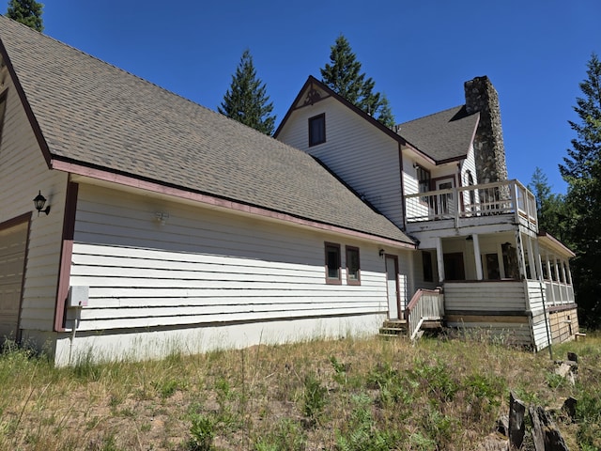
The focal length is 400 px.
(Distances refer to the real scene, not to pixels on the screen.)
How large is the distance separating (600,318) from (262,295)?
24.8 m

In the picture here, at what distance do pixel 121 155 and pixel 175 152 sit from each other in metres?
2.02

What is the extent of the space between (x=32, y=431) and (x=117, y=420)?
79 centimetres

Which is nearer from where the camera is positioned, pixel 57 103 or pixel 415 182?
pixel 57 103

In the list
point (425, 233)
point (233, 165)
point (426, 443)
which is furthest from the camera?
point (425, 233)

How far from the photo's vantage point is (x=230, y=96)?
36219 millimetres

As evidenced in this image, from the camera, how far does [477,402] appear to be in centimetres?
514

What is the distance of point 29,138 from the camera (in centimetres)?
824

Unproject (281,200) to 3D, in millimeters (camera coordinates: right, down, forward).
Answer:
(-524, -677, 10969)

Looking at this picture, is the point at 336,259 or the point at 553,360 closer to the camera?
the point at 553,360

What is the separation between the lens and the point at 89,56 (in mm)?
11711

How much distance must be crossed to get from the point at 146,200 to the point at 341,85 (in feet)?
107

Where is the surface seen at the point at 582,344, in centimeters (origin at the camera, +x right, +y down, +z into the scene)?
(1061, 446, 1515)

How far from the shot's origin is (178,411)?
4.73 m

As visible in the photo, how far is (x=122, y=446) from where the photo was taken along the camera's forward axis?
372cm

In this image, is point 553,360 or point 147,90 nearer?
point 553,360

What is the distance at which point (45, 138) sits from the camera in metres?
6.39

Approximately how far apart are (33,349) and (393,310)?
1202cm

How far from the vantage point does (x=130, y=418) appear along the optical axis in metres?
4.43

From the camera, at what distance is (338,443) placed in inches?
152

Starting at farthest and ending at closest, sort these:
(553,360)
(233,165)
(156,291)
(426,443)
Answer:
1. (233,165)
2. (553,360)
3. (156,291)
4. (426,443)

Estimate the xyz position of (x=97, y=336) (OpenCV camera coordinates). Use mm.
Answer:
(-3429, 1877, 6797)

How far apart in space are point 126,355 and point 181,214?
9.65 feet
